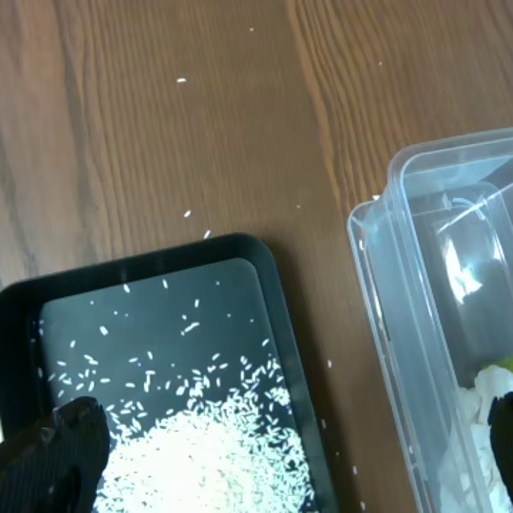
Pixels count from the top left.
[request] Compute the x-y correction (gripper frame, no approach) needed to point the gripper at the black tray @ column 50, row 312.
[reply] left by 17.2 cm / down by 10.6 cm
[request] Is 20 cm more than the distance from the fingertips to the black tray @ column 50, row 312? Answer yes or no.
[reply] no
